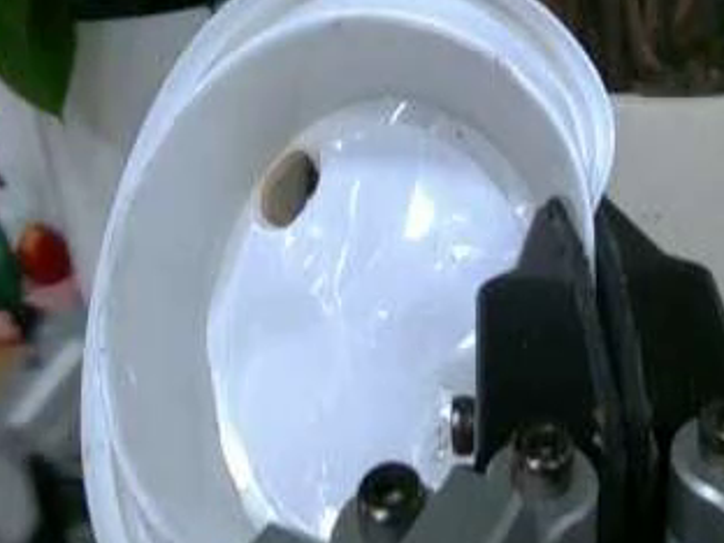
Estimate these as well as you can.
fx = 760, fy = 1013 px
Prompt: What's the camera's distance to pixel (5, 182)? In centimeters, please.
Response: 144 centimeters.

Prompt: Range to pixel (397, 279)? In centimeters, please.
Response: 18 centimeters.

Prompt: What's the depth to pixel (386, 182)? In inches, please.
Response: 7 inches.

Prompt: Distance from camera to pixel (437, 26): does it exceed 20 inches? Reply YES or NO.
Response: NO.

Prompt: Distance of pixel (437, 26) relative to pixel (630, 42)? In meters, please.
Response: 0.44 meters.

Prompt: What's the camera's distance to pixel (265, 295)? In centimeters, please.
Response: 19 centimeters.

